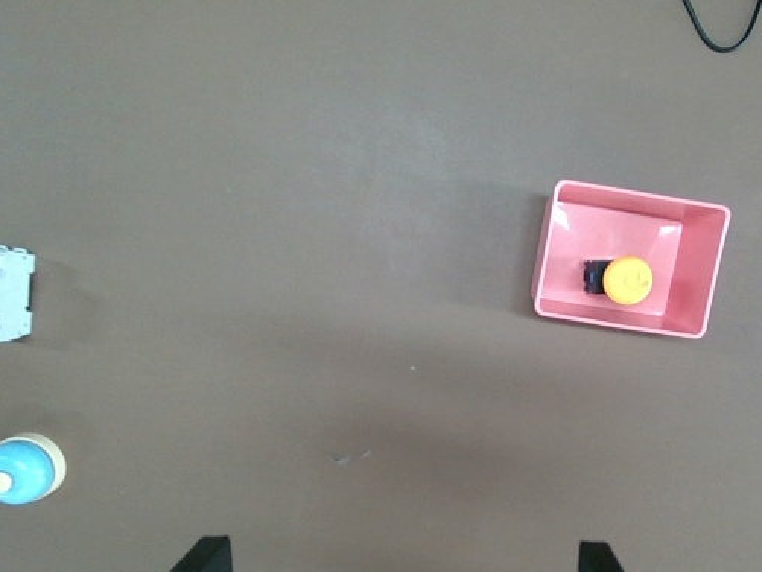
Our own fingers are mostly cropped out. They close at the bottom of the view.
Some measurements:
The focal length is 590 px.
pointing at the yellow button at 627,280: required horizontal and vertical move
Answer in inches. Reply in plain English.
6.1 inches to the right and 2.8 inches up to line up with the yellow button at 627,280.
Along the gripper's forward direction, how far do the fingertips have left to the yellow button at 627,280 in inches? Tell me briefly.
Still 12.2 inches.
